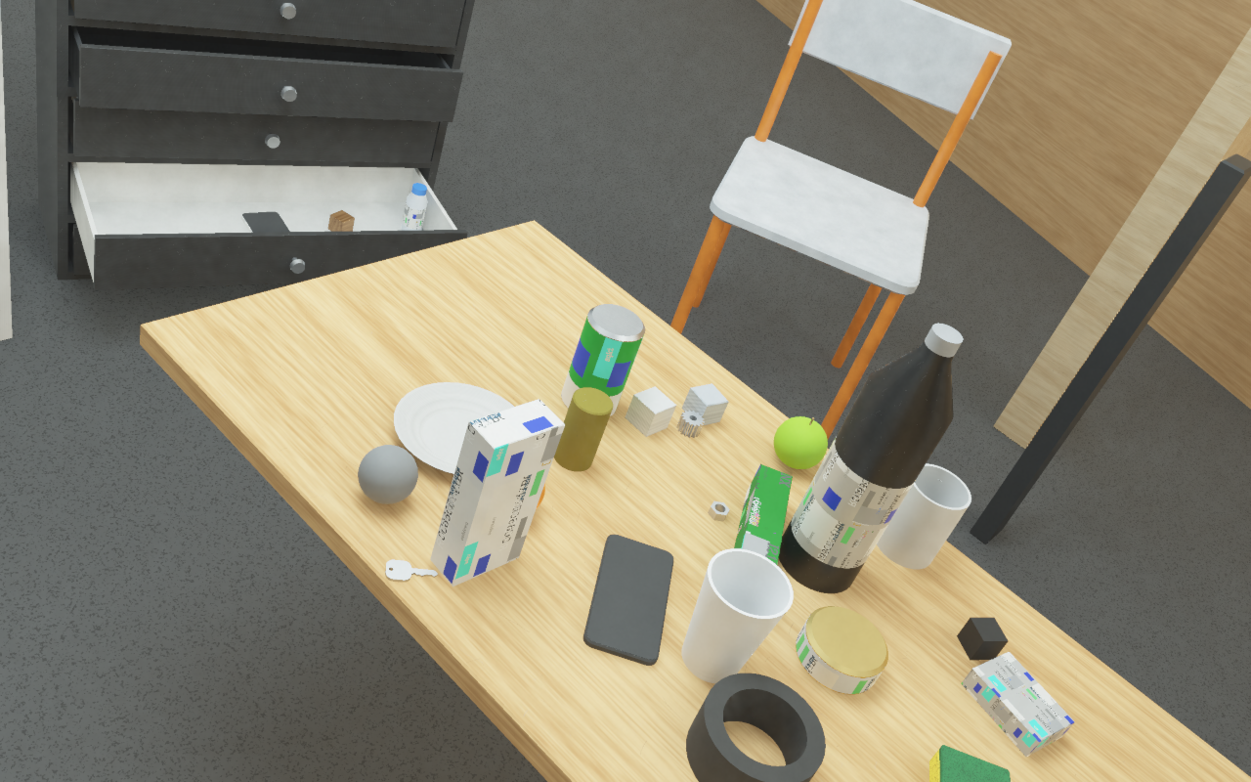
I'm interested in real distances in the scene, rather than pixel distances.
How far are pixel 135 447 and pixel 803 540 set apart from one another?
49.57 inches

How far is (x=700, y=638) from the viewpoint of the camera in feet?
3.339

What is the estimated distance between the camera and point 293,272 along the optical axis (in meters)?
2.126

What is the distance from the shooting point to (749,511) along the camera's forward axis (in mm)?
1186

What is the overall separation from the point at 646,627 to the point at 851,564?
23.7cm

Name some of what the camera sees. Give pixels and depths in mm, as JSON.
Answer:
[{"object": "phone", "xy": [629, 600], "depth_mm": 1081}, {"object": "box", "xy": [496, 490], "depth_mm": 982}]

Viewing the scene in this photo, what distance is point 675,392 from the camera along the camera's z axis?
138.1cm

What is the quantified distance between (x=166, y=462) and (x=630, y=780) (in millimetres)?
1257

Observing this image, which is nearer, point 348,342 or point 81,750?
point 348,342

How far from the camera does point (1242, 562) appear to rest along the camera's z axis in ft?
8.641

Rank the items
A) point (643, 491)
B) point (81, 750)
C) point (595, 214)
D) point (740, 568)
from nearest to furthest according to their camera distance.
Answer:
point (740, 568)
point (643, 491)
point (81, 750)
point (595, 214)

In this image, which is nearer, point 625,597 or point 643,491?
point 625,597

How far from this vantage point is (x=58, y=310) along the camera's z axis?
211.5 cm

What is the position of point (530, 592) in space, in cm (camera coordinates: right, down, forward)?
(-8.9, 18.9, 106.3)

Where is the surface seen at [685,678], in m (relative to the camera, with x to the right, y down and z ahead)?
(0.055, 0.264, 1.038)

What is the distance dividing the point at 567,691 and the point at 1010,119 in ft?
11.183

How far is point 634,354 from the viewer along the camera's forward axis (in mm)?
1247

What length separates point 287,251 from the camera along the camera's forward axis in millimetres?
2090
